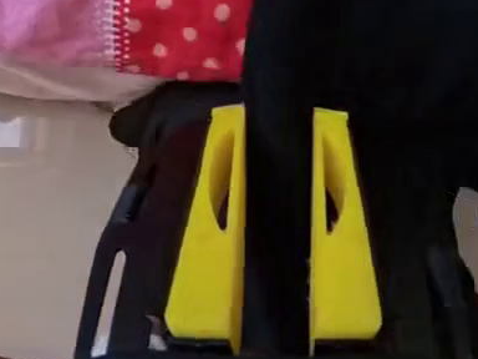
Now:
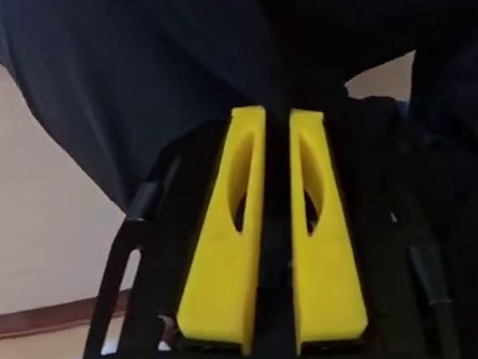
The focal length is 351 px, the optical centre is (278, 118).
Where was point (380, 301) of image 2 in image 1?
on the gripper
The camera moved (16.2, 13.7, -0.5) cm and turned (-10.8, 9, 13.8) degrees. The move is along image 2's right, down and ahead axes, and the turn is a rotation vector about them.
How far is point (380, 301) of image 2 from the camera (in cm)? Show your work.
Same point in image 1: it moves with the camera, so can't triangulate
Estimated depth ≈ 6.6 cm
